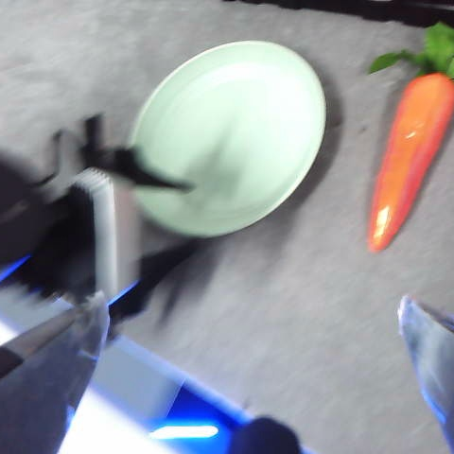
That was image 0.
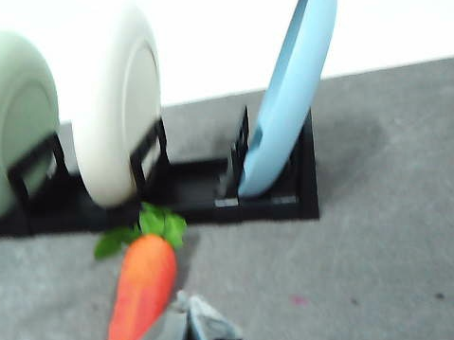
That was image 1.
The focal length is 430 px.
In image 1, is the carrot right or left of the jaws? left
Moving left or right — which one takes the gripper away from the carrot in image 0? left
